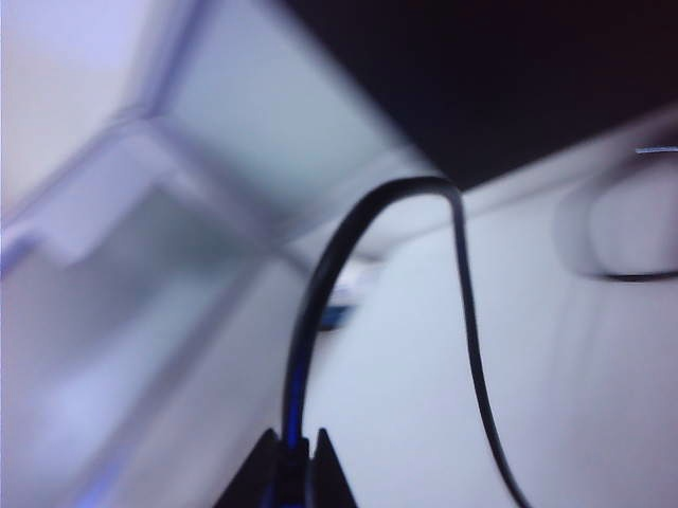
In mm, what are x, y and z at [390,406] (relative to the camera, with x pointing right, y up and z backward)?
(36, -123, -385)

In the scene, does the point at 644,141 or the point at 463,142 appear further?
the point at 644,141

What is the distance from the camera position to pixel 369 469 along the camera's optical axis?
0.35 meters

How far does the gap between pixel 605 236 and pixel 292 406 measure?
1.009 feet

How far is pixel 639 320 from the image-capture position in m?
0.26

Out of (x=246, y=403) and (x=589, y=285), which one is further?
(x=246, y=403)

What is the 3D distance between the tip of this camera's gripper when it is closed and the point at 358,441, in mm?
311

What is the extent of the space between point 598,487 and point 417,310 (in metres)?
0.25

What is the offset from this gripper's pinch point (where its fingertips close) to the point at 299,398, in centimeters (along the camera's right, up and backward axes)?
(0.1, 1.2, 1.2)

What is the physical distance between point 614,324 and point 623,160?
0.16 metres

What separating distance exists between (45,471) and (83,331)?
0.17 meters

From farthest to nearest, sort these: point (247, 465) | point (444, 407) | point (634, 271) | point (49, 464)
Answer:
point (49, 464), point (444, 407), point (634, 271), point (247, 465)

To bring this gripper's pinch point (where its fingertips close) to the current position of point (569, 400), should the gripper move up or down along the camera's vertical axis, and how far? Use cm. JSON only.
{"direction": "down", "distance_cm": 4.3}

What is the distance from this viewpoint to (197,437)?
2.215 ft

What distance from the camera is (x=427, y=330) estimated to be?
0.42 meters

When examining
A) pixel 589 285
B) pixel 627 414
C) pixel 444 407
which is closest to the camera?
pixel 627 414

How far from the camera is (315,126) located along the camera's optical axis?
0.55 meters

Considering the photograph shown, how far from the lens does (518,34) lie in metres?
0.24

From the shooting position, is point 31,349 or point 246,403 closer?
point 31,349

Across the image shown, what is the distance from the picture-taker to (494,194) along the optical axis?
463mm

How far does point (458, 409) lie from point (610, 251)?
0.14 m

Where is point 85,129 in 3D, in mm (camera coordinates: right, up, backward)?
(-440, 208, -820)

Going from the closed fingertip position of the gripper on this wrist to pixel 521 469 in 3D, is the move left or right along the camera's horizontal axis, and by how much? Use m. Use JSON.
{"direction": "right", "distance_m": 0.102}

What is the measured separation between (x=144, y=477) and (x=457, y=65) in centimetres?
62.7

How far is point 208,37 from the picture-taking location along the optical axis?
526 mm

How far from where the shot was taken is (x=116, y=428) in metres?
0.64

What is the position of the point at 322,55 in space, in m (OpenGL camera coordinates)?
(-0.015, 0.131, -0.321)
